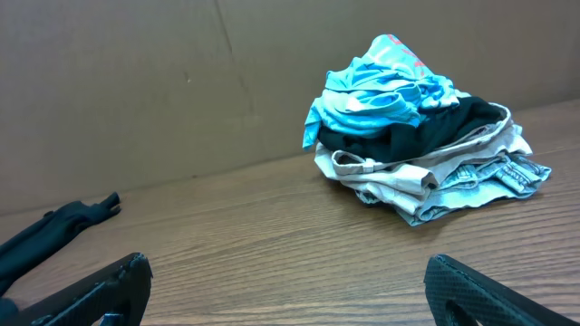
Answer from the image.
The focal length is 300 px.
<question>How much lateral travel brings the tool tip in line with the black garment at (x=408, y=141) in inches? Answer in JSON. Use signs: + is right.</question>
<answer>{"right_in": 5.5}</answer>
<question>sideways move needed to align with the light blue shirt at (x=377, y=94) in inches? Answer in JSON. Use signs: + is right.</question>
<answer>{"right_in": 4.6}</answer>
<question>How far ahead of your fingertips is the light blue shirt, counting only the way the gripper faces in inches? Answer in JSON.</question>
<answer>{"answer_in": 12.7}</answer>
